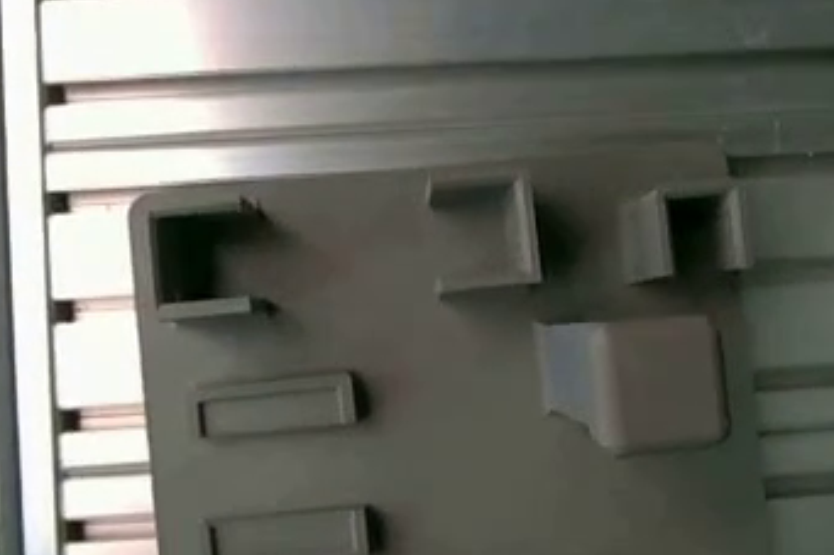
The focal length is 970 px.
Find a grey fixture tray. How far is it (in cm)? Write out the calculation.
Location: (478, 404)
Opposite edges: (156, 488), (755, 430)
Size in the image = sqrt((755 - 156)**2 + (488 - 430)**2) = 602 px
Physical size ~ 21.5 cm
Distance = focal length * physical size / size in the image = 970 * 21.5 / 602 = 34.6 cm
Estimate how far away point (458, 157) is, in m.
0.355
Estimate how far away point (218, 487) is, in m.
0.343
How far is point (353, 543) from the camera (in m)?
0.333
